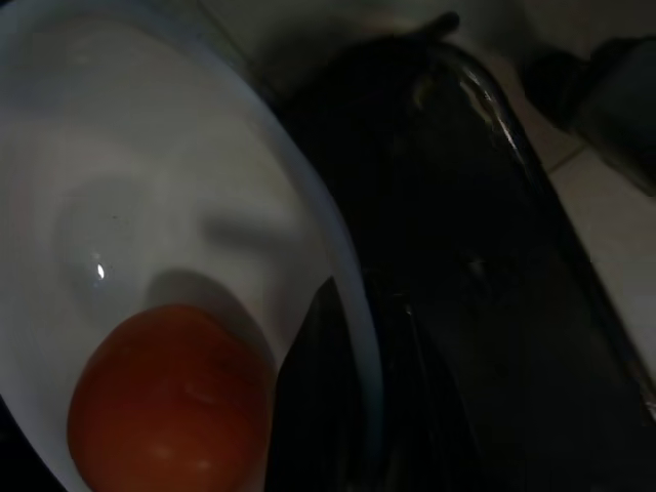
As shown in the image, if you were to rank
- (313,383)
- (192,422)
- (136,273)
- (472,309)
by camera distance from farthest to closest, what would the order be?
1. (472,309)
2. (136,273)
3. (192,422)
4. (313,383)

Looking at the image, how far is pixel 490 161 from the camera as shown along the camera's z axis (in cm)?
25.0

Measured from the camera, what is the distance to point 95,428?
107 mm

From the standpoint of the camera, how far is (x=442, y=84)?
0.249 meters

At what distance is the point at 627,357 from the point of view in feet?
0.866

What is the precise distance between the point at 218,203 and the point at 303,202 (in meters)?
0.062

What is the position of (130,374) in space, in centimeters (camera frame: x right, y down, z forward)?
(-5.3, 3.4, 10.9)

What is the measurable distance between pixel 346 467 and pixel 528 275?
8.99 inches

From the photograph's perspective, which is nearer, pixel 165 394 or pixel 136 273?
pixel 165 394

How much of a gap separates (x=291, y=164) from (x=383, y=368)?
0.037 metres

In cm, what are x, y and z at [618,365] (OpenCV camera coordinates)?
(18.3, 7.7, 26.5)

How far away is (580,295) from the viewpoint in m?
0.255

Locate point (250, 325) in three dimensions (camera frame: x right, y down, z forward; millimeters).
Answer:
(-27, 27, 139)

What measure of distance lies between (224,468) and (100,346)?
51mm

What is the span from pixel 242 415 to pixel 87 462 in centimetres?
4.2

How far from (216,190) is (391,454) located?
8.7 cm

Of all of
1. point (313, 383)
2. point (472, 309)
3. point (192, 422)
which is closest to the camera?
point (313, 383)

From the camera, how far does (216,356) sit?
0.381 ft

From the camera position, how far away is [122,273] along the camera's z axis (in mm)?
151

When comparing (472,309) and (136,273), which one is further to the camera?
(472,309)

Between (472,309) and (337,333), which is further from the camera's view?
(472,309)

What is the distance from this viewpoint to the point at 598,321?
258 mm

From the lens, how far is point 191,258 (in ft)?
0.462
